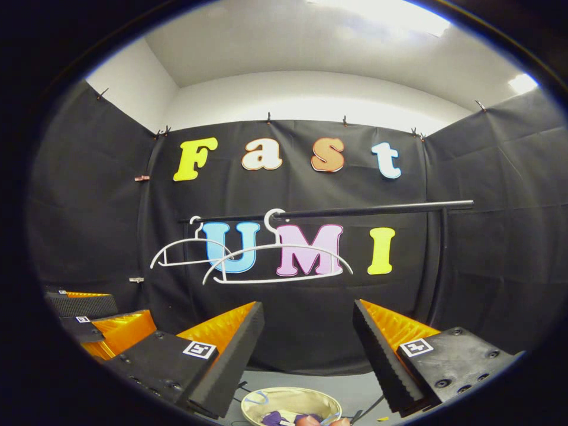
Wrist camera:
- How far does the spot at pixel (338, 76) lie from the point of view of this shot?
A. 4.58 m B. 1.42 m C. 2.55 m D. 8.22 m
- B
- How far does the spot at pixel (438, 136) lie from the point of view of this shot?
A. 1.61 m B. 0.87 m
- B
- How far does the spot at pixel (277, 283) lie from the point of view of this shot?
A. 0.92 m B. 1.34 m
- A
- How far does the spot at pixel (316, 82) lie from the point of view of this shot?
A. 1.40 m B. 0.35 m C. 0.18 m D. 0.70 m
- A
